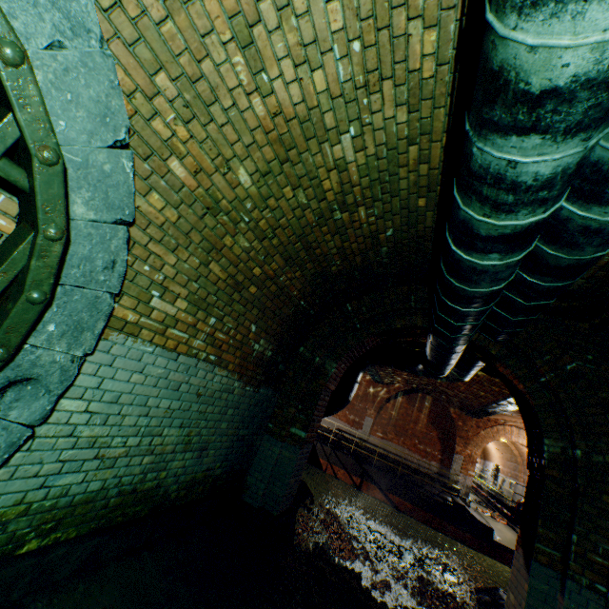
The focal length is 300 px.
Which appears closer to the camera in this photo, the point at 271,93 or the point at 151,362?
the point at 271,93

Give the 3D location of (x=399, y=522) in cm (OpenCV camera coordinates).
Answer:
(451, 1040, 1450)

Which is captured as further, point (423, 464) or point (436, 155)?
point (423, 464)

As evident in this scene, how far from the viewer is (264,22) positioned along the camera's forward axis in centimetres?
181

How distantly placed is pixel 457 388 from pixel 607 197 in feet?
40.4

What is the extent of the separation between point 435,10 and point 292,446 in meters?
5.31

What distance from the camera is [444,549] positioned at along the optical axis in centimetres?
1364

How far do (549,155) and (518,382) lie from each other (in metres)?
4.06

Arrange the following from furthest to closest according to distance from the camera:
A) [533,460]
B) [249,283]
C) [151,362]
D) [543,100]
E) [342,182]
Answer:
[533,460] → [249,283] → [342,182] → [151,362] → [543,100]

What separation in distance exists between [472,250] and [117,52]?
2531mm

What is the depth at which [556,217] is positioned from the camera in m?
2.23

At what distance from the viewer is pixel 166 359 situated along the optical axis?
9.41ft

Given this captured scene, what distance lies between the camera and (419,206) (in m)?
3.40

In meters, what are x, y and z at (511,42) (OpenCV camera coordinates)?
(0.77, -0.98, 1.13)

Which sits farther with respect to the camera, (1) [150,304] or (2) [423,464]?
(2) [423,464]

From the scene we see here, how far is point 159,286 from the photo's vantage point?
256 centimetres

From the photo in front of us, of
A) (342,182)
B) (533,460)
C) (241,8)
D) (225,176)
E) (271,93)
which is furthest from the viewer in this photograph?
(533,460)

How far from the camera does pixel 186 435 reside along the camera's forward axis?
11.3 feet

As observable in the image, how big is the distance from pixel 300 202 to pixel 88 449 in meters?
2.84

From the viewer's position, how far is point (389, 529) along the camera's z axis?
14516mm

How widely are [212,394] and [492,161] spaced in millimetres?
3457

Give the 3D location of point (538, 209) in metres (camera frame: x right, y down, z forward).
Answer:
(1.36, -0.55, 1.77)

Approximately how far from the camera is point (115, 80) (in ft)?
5.01
